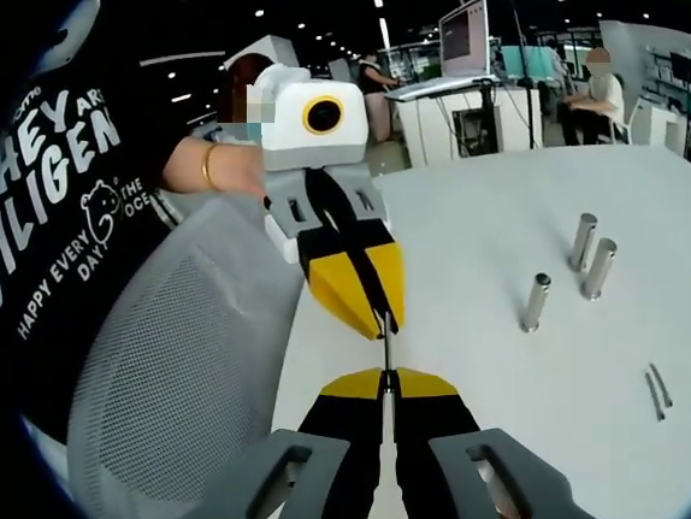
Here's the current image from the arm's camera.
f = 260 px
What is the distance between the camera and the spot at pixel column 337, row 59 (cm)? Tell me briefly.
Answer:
It's about 390.7 cm away.
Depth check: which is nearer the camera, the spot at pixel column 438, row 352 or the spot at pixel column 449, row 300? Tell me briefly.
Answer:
The spot at pixel column 438, row 352, I think.
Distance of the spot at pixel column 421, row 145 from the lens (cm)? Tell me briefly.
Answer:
About 178.5 cm.
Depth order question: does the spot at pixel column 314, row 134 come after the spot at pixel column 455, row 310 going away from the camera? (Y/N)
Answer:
N
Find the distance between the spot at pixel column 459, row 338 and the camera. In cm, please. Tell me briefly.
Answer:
I'd estimate 20.3 cm.
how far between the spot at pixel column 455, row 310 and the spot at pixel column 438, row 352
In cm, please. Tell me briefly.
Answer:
~4.8 cm
